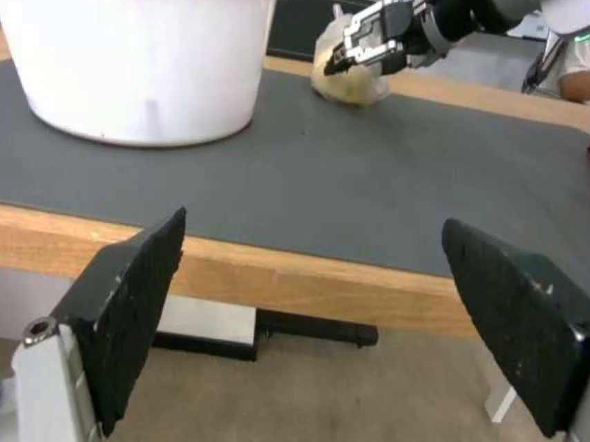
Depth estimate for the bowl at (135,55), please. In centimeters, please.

It's about 23 cm away.

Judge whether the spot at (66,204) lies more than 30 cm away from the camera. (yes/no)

No

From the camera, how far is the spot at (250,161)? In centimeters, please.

Close to 28 cm.

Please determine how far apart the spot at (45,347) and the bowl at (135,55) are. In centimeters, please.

Around 20 cm.

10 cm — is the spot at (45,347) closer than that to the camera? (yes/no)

Yes

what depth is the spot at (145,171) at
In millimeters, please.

That's 242 mm.

